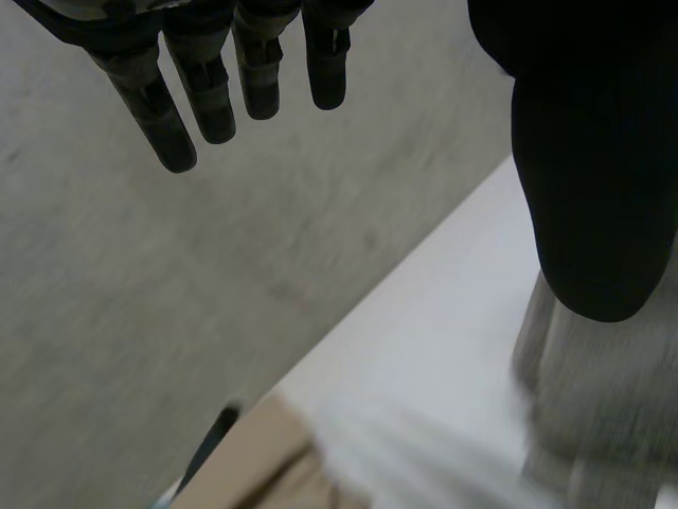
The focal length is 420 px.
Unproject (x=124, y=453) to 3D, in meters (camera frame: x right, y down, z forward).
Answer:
(-0.306, 0.277, 0.585)

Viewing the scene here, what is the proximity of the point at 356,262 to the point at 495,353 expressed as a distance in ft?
1.292

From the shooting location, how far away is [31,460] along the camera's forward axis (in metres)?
0.543

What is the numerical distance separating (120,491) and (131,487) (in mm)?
15

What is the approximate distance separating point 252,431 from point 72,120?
49.7cm

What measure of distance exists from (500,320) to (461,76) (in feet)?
2.072

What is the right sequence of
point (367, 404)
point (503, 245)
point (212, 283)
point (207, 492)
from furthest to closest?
1. point (212, 283)
2. point (503, 245)
3. point (367, 404)
4. point (207, 492)

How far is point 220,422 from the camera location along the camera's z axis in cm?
49.1

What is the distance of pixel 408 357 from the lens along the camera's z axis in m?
0.464

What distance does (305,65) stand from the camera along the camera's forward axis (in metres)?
0.719

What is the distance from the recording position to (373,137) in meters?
0.767

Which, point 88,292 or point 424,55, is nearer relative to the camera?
point 88,292

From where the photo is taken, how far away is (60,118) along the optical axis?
0.575 metres

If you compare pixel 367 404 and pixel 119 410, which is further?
pixel 119 410

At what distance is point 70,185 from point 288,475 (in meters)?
0.491

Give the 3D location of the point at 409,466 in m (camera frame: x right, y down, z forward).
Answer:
(0.055, 0.164, 0.326)

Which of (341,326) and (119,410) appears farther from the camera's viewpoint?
(341,326)

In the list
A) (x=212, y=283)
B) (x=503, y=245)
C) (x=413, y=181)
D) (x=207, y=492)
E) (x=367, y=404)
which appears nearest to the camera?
(x=207, y=492)

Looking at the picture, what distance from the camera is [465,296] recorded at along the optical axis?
49.5cm

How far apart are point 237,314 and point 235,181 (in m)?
0.211

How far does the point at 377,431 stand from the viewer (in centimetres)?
39.0

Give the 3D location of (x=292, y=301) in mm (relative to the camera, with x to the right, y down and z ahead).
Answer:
(-78, 73, 693)

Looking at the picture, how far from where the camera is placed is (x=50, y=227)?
56.4 cm
